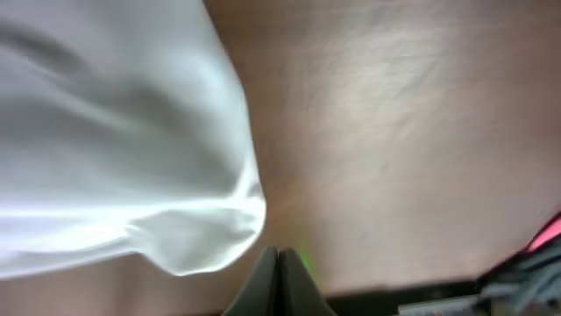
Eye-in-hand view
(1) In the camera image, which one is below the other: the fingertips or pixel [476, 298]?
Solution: pixel [476, 298]
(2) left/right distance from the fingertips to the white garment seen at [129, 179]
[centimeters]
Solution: left: 6.1
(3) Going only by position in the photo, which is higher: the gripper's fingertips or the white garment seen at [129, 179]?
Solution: the white garment seen at [129, 179]
